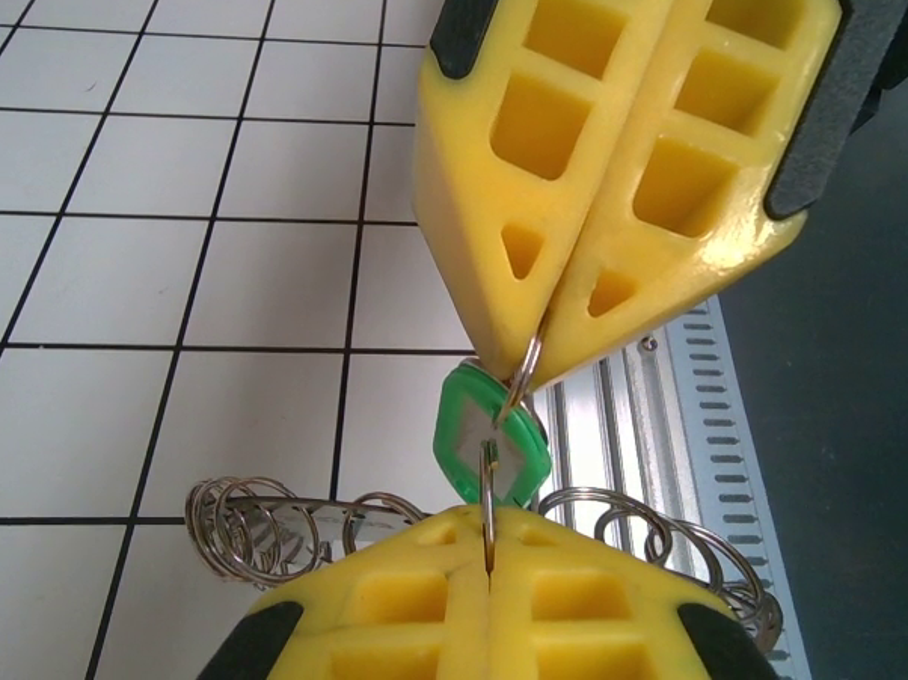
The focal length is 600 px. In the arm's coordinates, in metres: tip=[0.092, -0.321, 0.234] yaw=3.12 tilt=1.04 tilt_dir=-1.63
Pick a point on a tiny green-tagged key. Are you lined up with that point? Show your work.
Tiny green-tagged key: pixel (472, 394)
Where the gripper would land if it went straight down: (444, 651)
Error right in the image ≈ -0.002 m
Error up in the image ≈ 0.022 m
Image right, in the arm's axes = (cos(yaw), sin(yaw)) = (cos(3.12), sin(3.12)) = (-1.000, 0.022)
Image up, in the arm's axes = (-sin(yaw), cos(yaw)) = (-0.022, -1.000)
Move = error right * image right + error up * image up = -0.002 * (-1.000, 0.022) + 0.022 * (-0.022, -1.000) = (0.002, -0.022) m
Goal = tip + move = (0.092, -0.321) + (0.002, -0.022) = (0.094, -0.343) m
Distance to move = sqrt(0.002^2 + (-0.022)^2) = 0.022 m
Lined up (within 0.02 m)? 0.022 >= 0.02, so no
